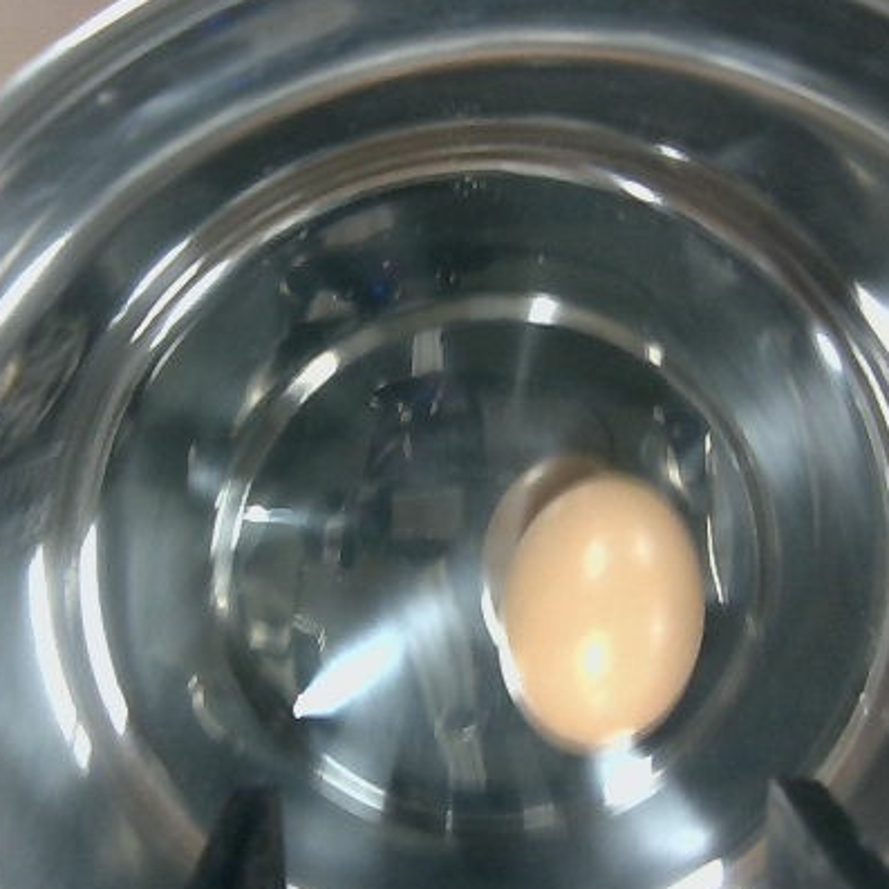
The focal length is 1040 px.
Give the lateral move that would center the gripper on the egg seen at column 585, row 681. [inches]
right 1.0 inches
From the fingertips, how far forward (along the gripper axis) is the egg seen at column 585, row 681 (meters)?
about 0.101 meters
